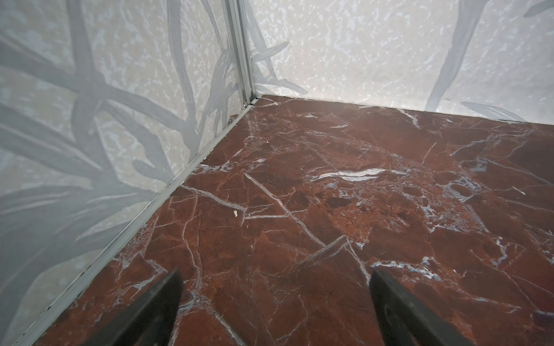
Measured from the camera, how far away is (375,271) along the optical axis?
0.297 feet

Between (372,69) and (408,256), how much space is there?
0.324 meters

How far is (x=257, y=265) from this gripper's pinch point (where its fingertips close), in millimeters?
97

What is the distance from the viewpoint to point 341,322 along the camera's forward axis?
0.150 m

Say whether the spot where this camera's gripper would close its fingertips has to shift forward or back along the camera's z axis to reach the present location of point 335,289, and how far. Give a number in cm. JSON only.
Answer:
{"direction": "forward", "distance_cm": 7.1}

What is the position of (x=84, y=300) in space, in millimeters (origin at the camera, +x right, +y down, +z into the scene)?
(-173, 109, 174)

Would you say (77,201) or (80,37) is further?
(77,201)

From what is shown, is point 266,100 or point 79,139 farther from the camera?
point 266,100

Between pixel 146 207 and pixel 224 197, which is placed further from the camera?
pixel 146 207

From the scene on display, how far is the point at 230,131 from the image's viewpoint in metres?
0.348

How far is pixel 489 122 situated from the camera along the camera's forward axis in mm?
305

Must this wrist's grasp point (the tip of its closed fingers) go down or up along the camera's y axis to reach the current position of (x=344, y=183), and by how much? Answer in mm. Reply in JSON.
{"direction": "up", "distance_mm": 38}

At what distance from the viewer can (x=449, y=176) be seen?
239mm

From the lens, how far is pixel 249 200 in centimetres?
23.9

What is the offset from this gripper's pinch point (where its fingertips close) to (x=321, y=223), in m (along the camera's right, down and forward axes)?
(0.050, 0.001, 0.115)

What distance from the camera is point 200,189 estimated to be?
0.257 m

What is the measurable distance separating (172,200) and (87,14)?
8.15 inches

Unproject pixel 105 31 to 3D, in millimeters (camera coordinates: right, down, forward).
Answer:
(-196, -151, 221)

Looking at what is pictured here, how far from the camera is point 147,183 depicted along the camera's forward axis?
0.987 ft

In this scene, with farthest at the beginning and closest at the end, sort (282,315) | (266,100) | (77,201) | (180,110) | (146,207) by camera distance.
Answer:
(266,100) → (180,110) → (146,207) → (77,201) → (282,315)

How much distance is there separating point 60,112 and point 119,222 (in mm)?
143

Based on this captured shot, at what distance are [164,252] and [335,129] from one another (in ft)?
0.941

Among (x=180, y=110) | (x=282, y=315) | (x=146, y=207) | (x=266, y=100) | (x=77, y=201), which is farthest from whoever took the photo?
(x=266, y=100)

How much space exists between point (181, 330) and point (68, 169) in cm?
20.6

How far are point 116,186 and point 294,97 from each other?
376mm

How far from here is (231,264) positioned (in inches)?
7.37

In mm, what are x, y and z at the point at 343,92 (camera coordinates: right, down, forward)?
(144, -158, 413)
